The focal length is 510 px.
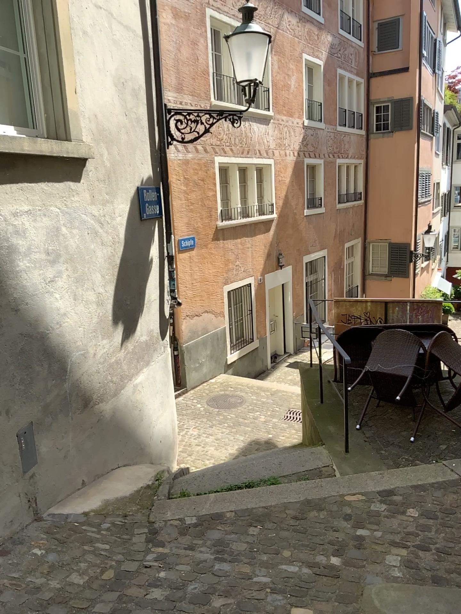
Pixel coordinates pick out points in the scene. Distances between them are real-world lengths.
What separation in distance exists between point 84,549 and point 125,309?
83.3 inches

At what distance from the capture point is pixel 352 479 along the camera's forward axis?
12.7 ft

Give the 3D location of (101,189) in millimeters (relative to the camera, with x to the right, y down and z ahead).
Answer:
(-1038, -920, 4055)

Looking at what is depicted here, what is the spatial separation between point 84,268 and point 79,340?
546mm

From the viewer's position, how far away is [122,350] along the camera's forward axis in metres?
4.57

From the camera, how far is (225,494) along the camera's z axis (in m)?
3.82

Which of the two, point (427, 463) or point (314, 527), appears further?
point (427, 463)

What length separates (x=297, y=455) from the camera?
14.4 ft

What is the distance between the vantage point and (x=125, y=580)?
2711mm

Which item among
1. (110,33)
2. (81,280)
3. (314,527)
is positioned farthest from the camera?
(110,33)

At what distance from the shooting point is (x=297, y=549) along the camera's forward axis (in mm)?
2990

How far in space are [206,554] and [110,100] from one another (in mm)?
3481

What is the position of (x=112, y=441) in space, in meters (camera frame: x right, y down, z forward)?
(-1.03, 1.18, 4.43)

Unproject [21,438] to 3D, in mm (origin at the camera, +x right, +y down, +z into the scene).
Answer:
(-1316, 840, 3201)

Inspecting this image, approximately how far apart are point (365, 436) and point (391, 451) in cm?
43

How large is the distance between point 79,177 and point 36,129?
41 centimetres

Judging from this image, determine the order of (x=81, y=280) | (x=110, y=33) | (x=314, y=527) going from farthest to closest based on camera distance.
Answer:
(x=110, y=33)
(x=81, y=280)
(x=314, y=527)

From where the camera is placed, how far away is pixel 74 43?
3.68 m

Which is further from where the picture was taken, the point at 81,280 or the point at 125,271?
the point at 125,271

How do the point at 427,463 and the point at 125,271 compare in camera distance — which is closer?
the point at 427,463

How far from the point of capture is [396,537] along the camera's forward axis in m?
3.07

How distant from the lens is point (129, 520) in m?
3.40

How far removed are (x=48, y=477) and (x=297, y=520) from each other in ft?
5.59
